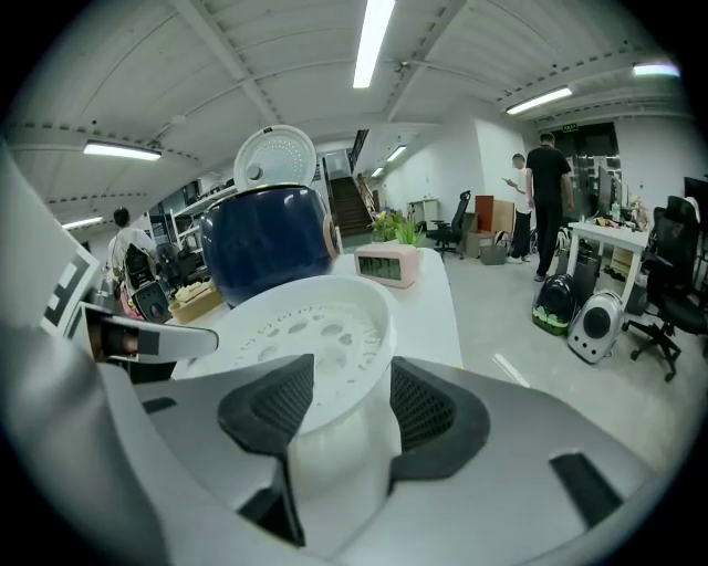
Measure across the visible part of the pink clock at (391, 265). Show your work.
Actual size ≈ 13.1 cm
Opposite edges: (357, 263), (419, 267)
Apparent size = sqrt((419 - 357)^2 + (267 - 263)^2) = 62 px
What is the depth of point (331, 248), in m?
0.316
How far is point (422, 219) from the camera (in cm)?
389.3
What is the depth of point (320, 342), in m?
0.175
